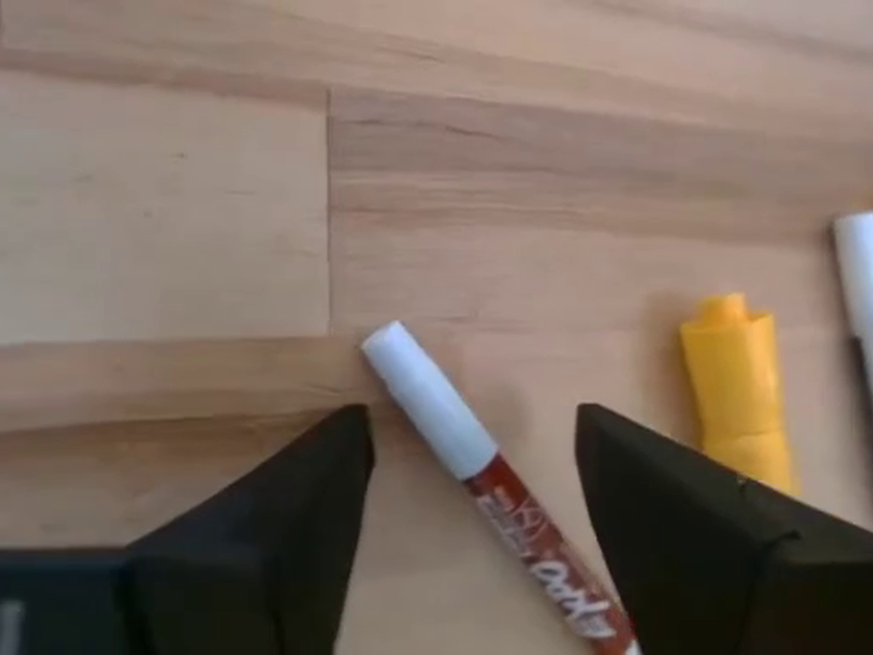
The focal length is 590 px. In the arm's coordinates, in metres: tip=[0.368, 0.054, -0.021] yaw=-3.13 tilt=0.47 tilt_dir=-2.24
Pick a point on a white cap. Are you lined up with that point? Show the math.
White cap: pixel (419, 384)
Going straight down, the gripper lands at: (475, 435)
Error right in the picture: about -0.015 m
Error up in the picture: about 0.011 m
Picture right, in the arm's axes = (cos(yaw), sin(yaw)) = (cos(-3.13), sin(-3.13)) = (-1.000, -0.012)
Picture up, in the arm's axes = (-sin(yaw), cos(yaw)) = (0.012, -1.000)
Move = error right * picture right + error up * picture up = -0.015 * (-1.000, -0.012) + 0.011 * (0.012, -1.000) = (0.015, -0.011) m
Goal = tip + move = (0.368, 0.054) + (0.015, -0.011) = (0.383, 0.043) m
Length of the move = sqrt(0.015^2 + (-0.011)^2) = 0.019 m
Lined up (within 0.02 m)? 0.019 < 0.02, so yes
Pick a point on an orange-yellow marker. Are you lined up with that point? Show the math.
Orange-yellow marker: pixel (730, 335)
Going straight down, the gripper lands at: (475, 435)
Error right in the picture: about 0.040 m
Error up in the picture: about 0.019 m
Picture right, in the arm's axes = (cos(yaw), sin(yaw)) = (cos(-3.13), sin(-3.13)) = (-1.000, -0.012)
Picture up, in the arm's axes = (-sin(yaw), cos(yaw)) = (0.012, -1.000)
Move = error right * picture right + error up * picture up = 0.040 * (-1.000, -0.012) + 0.019 * (0.012, -1.000) = (-0.040, -0.019) m
Goal = tip + move = (0.368, 0.054) + (-0.040, -0.019) = (0.328, 0.035) m
Length of the move = sqrt((-0.040)^2 + (-0.019)^2) = 0.044 m
Lined up (within 0.02 m)? 0.044 >= 0.02, so no
